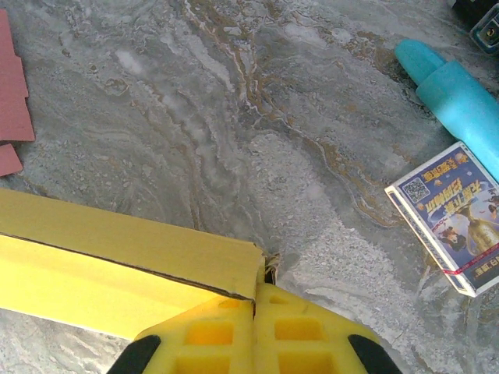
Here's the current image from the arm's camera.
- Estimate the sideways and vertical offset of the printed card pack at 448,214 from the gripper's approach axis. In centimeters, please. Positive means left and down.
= -13.4, 3.2
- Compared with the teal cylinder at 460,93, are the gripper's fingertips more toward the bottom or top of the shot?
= bottom
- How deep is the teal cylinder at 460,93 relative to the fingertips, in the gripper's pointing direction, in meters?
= 0.144
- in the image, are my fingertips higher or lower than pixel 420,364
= higher
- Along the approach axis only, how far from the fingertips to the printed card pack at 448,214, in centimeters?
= 10.7
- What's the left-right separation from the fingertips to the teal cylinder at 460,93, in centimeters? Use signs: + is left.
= -14.3
